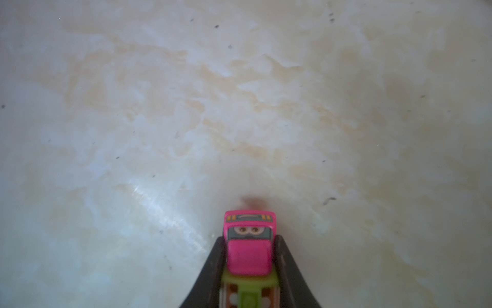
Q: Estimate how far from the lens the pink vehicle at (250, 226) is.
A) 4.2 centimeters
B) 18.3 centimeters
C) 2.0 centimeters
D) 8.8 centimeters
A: D) 8.8 centimeters
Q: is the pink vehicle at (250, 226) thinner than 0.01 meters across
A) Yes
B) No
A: B) No
